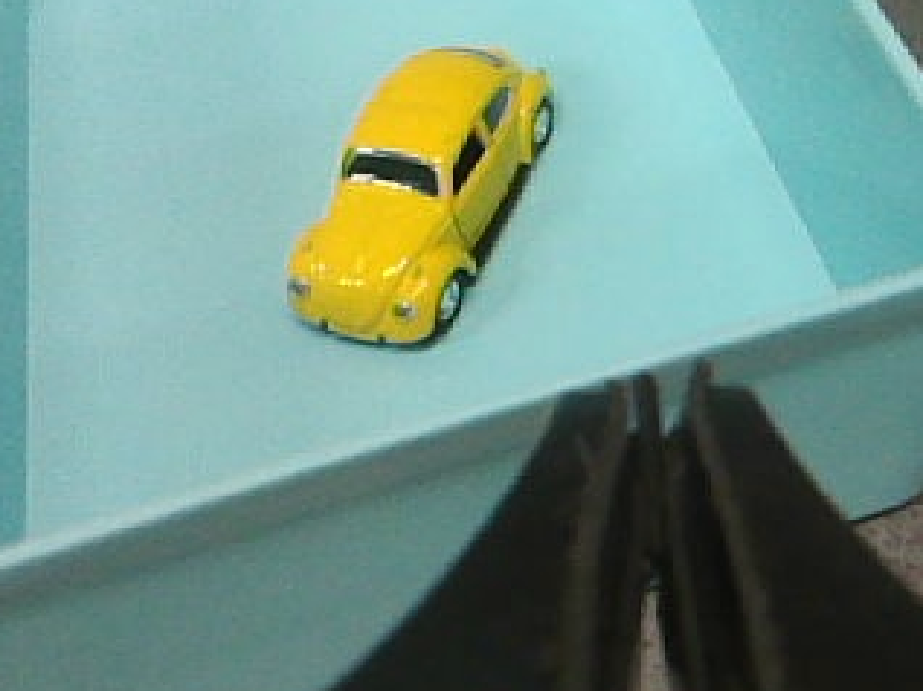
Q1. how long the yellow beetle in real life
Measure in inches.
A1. 3.6 inches

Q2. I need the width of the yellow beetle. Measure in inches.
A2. 1.7 inches

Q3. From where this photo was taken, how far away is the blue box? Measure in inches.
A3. 14.4 inches

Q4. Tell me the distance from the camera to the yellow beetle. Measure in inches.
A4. 15.4 inches

